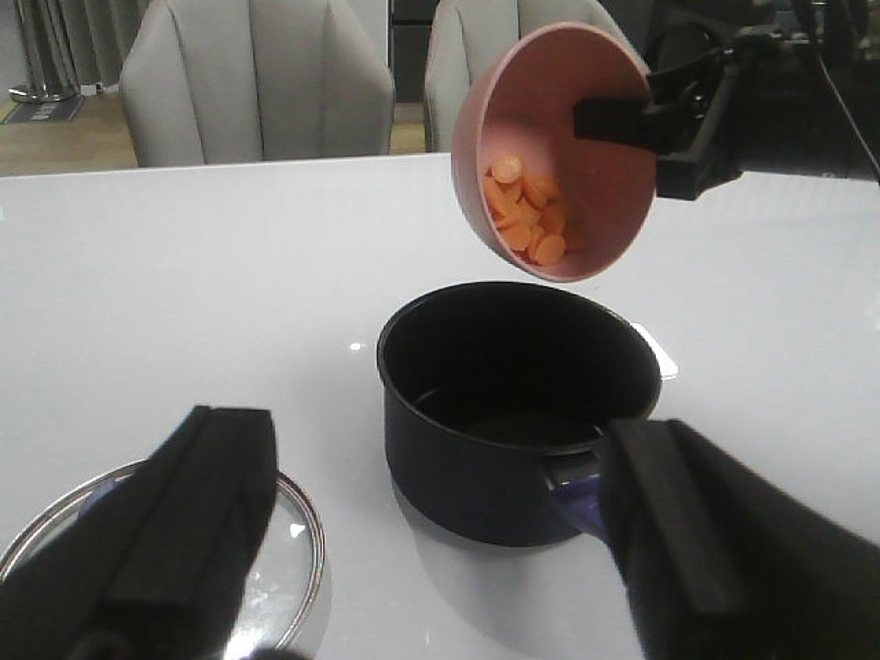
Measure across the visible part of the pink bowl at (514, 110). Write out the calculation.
True size ≈ 12.4 cm
Edges: (542, 28), (564, 280)
Apparent size = √((564 − 542)² + (280 − 28)²) = 253 px
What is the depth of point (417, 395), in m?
0.49
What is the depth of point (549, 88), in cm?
37.0
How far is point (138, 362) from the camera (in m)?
0.53
